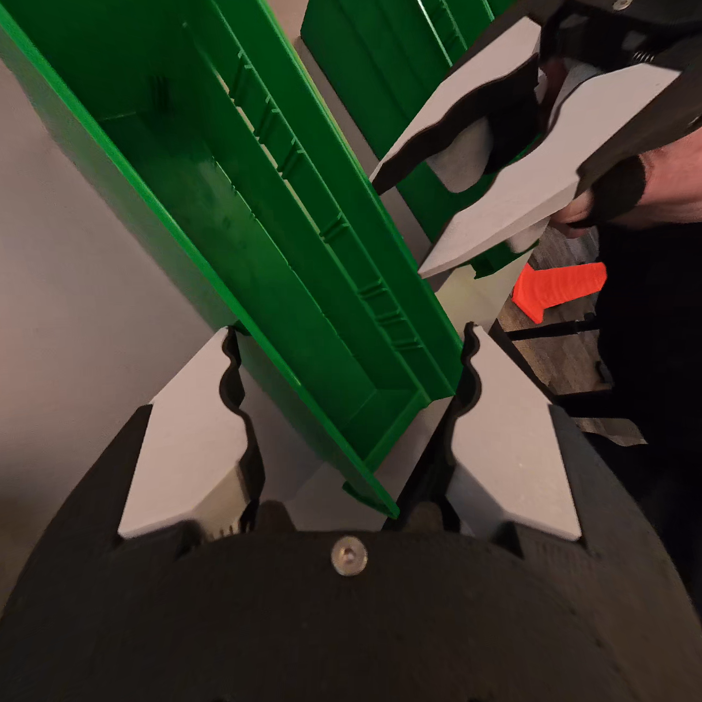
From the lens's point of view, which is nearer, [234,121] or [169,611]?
[169,611]

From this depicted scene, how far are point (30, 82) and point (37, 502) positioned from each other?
0.623 feet

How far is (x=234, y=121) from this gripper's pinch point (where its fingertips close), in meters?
0.15

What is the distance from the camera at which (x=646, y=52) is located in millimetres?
109

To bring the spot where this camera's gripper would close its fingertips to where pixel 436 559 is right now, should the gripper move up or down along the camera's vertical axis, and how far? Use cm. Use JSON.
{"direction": "down", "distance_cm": 5.0}

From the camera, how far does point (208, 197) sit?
0.682 ft

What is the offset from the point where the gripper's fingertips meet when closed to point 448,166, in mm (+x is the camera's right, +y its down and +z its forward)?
(55, -90, 16)

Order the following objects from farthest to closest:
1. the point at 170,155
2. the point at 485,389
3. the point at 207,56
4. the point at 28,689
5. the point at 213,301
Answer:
the point at 170,155 > the point at 207,56 > the point at 213,301 > the point at 485,389 > the point at 28,689

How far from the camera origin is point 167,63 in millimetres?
175

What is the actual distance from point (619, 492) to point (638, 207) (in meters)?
0.19

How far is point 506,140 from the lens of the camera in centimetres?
16.3

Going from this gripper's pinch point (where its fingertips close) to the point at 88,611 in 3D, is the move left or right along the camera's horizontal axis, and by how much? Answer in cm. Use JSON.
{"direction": "left", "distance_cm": 4.1}

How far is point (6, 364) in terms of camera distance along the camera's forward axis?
0.494 ft

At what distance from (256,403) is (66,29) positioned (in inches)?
8.24

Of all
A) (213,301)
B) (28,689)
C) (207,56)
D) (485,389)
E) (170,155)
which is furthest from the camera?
(170,155)

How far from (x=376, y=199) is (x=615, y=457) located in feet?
1.31

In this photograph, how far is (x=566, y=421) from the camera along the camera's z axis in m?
0.08

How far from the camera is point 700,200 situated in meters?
0.14

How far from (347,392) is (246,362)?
91mm

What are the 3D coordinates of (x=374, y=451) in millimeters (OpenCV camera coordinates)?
(16, 68, 201)

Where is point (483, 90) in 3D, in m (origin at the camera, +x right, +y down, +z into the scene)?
(0.061, -0.120, 0.136)

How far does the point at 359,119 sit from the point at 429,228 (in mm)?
125

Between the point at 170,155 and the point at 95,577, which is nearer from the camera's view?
the point at 95,577

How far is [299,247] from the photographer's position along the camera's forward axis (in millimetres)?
215

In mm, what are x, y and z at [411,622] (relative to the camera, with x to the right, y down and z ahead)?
(9, 39, 42)

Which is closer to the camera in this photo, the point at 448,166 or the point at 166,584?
the point at 166,584

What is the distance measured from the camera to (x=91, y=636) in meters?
0.04
